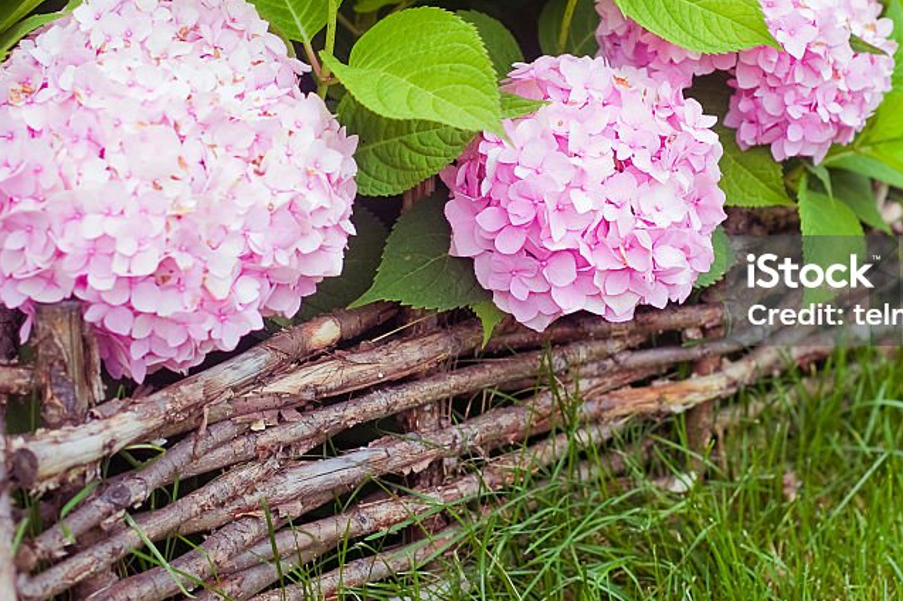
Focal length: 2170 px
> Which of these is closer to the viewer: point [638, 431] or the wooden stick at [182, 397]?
The wooden stick at [182, 397].
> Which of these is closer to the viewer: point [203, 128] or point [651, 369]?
Point [203, 128].
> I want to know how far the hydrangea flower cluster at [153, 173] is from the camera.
0.978 m.
